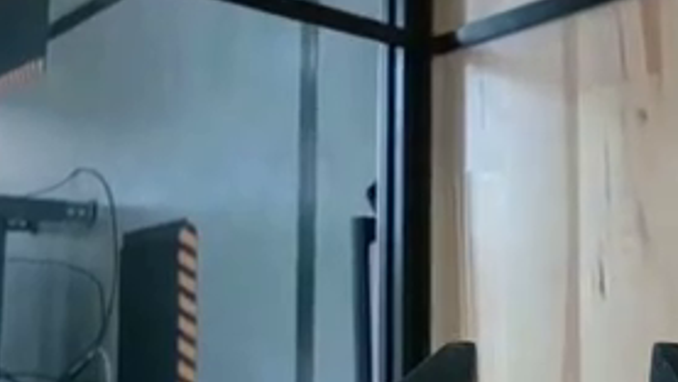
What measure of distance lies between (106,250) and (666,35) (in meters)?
2.702

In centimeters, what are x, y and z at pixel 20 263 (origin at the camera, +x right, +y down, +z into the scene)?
(-111.0, 26.6, 309.6)

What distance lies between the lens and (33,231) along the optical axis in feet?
10.036

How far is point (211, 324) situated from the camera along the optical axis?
229.1 centimetres

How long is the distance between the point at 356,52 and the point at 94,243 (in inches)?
57.23

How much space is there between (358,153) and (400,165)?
1431 mm

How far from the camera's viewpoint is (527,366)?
35.9 cm

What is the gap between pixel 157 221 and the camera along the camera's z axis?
102.31 inches

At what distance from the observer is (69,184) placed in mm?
3144

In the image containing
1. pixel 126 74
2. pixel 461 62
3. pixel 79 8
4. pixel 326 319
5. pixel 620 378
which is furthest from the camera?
pixel 79 8

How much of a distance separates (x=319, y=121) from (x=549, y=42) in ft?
5.325

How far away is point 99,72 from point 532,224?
2.859 metres

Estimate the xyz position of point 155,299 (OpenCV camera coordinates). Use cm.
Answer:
(-54.1, 33.5, 254.8)

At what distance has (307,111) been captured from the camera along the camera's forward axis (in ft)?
6.649

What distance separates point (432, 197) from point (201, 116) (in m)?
2.075

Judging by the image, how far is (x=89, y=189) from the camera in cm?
301.1

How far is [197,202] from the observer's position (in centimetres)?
241.9

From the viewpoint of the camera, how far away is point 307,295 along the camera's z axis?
195.2 centimetres

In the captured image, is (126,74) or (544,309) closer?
(544,309)

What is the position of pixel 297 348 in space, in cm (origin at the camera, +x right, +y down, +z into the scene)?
(-9.5, 38.3, 195.8)

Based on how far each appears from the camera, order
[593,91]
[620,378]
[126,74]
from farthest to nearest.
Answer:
[126,74] → [593,91] → [620,378]

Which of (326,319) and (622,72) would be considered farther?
(326,319)

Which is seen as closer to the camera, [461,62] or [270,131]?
[461,62]
